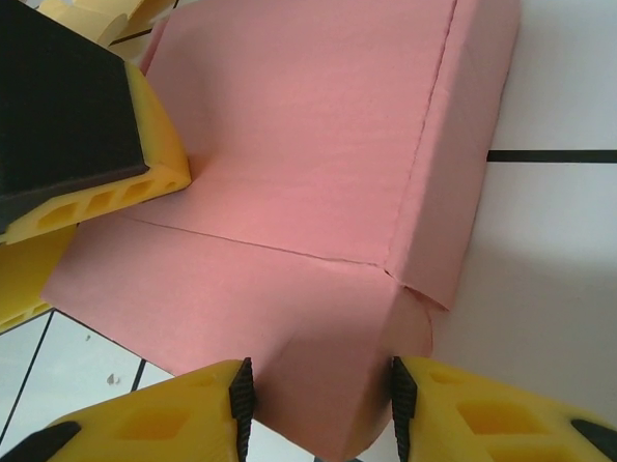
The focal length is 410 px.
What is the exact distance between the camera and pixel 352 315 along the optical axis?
90mm

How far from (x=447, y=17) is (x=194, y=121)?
3.67 inches

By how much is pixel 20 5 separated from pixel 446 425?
133 millimetres

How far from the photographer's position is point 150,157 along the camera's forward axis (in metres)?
0.110

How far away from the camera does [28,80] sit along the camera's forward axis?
96mm

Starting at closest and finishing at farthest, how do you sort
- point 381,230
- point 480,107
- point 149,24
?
1. point 381,230
2. point 480,107
3. point 149,24

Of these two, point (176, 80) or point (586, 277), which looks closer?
point (586, 277)

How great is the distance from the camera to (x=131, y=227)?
0.150 m

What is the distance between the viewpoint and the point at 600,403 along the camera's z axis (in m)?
0.093

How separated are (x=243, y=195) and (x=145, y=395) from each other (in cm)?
6.4

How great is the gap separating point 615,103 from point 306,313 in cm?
10.2

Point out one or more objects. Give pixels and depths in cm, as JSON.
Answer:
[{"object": "raised side wall", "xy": [454, 152], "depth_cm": 10.1}]

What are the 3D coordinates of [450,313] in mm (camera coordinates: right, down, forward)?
(41, 24, 118)

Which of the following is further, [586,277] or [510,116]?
[510,116]

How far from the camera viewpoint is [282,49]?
0.443ft

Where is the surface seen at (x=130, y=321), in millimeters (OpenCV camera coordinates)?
(-57, 29, 132)

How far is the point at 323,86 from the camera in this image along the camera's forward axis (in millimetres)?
119

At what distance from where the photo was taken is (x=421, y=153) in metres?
0.093
